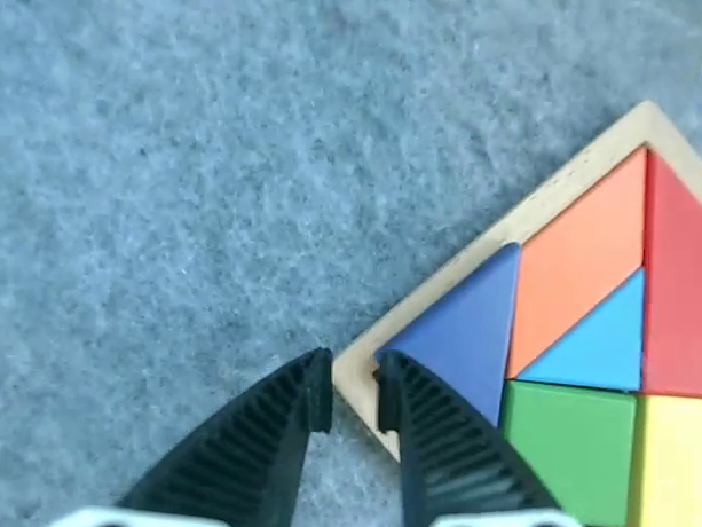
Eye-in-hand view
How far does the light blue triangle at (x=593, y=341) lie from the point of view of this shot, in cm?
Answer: 13 centimetres
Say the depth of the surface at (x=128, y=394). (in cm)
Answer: 14 centimetres
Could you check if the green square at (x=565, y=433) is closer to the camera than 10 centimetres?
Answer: No
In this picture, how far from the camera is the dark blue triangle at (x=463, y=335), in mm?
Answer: 130 millimetres
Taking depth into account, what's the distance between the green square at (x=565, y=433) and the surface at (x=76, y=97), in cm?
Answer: 16 centimetres
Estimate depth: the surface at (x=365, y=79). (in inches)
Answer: 6 inches
